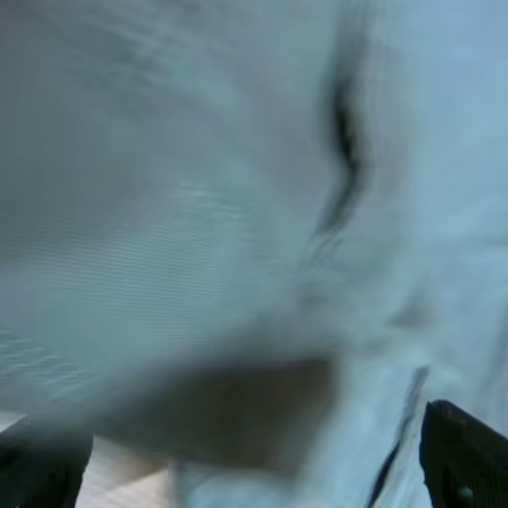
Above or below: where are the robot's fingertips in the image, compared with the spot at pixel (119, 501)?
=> above
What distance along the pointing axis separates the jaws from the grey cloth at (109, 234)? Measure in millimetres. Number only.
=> 128
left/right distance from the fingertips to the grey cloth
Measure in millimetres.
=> 71 to the left
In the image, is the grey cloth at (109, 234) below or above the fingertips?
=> above
